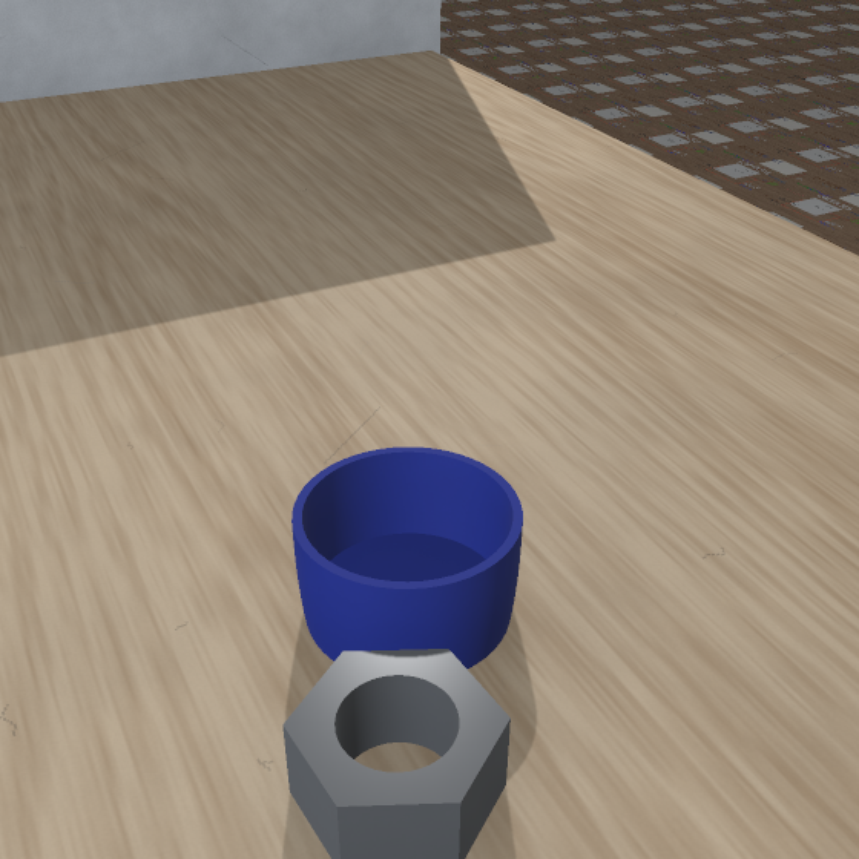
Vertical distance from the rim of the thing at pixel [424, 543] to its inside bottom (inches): 1.0 in
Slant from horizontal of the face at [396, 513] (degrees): 87°
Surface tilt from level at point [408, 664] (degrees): 0°
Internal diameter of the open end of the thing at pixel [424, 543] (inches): 1.9 in
